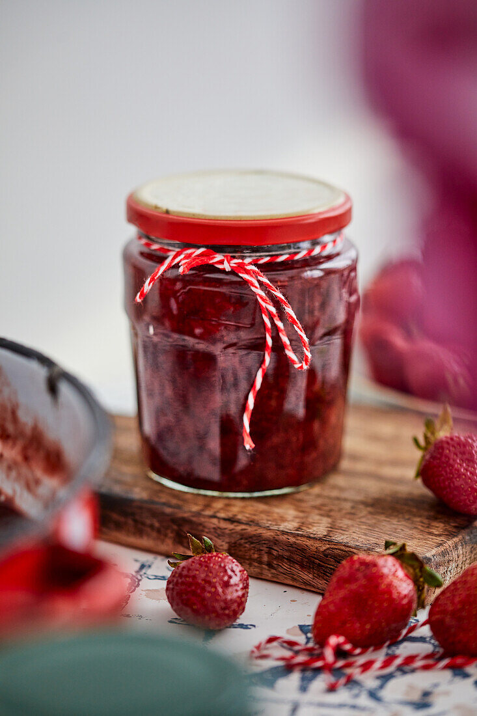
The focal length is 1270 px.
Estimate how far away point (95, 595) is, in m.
0.420
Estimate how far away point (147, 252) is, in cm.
48.2
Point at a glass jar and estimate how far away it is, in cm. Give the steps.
Position in the image: (230, 329)
Endpoints: (241, 172), (241, 495)
Apparent size = 495 - 172 = 323 px
True size: about 12.1 cm
Depth = focal length * true size / apparent size = 1270 * 12.1 / 323 = 47.6 cm
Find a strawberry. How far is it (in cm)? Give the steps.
Position in the image: (372, 597)
Endpoints: (313, 636), (422, 563)
Apparent size = sqrt((422 - 313)^2 + (636 - 563)^2) = 131 px
True size: about 4.2 cm
Depth = focal length * true size / apparent size = 1270 * 4.2 / 131 = 40.7 cm
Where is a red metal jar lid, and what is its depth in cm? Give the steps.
Position in the image: (239, 209)
Endpoints: (129, 209), (350, 209)
Apparent size = 350 - 129 = 221 px
True size: about 8.1 cm
Depth = focal length * true size / apparent size = 1270 * 8.1 / 221 = 46.5 cm
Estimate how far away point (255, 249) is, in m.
0.457
